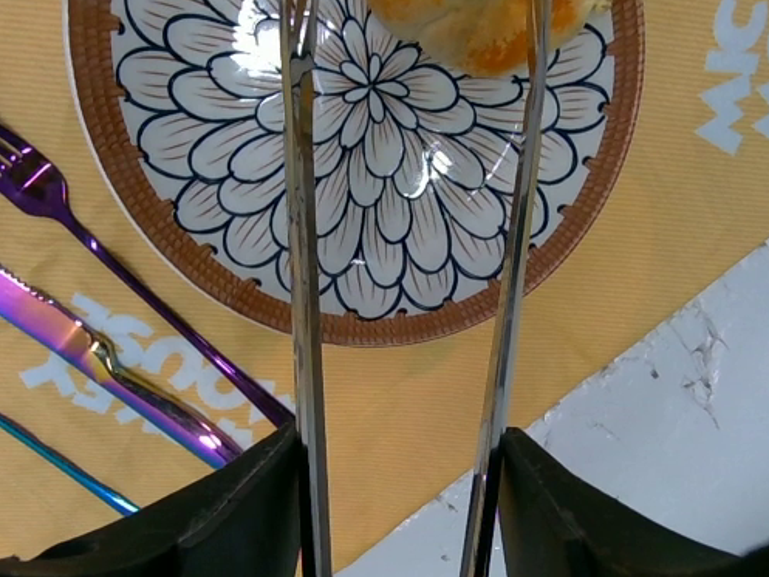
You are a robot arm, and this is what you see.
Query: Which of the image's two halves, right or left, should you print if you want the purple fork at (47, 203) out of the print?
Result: Right
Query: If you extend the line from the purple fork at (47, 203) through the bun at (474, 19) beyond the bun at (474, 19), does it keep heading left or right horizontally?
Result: Right
